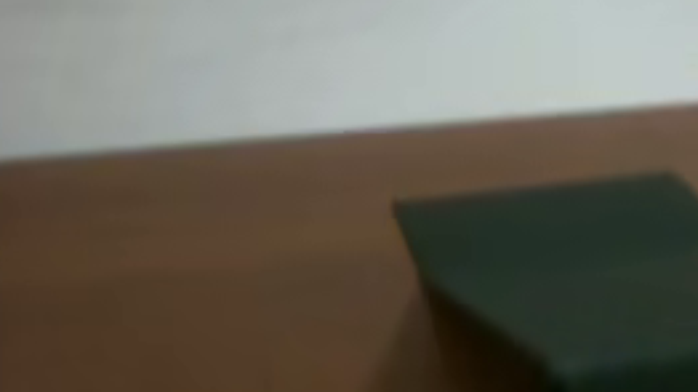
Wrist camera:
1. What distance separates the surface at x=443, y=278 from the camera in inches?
Around 20.0 inches
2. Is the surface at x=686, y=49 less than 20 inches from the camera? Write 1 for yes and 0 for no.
0
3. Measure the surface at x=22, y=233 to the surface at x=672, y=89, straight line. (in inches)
Around 19.6 inches
